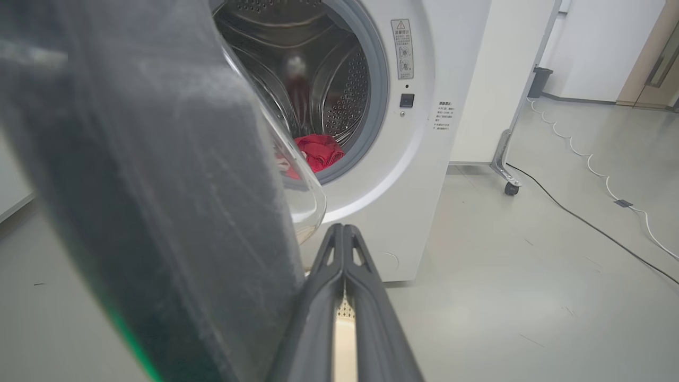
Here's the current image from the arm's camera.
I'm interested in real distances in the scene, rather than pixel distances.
Work out how far the spot at pixel (401, 52) is from the spot at pixel (562, 187). A rough figure will do.
~1283mm
Looking at this photo, what's the depth of the spot at pixel (400, 19)? A rough figure will do.
~349mm
Next, the distance between the spot at pixel (521, 26) and the spot at pixel (400, 19). A rough figure will do.
~840mm
the depth at the spot at pixel (463, 15)? A rough figure will do.
~337mm
How far is the spot at pixel (576, 138) away from the spot at pixel (463, 15)? A rough figure will do.
~2117mm
